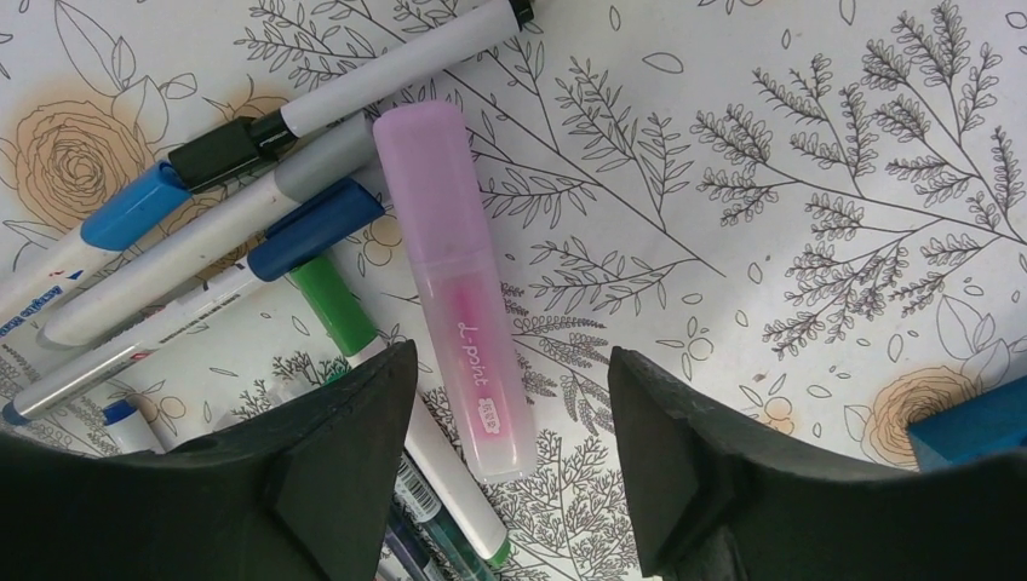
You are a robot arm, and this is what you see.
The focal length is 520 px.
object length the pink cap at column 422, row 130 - 4.1 cm
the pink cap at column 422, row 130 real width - 2.3 cm
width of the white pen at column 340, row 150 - 1.2 cm
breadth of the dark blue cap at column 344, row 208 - 1.4 cm
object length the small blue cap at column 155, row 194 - 3.2 cm
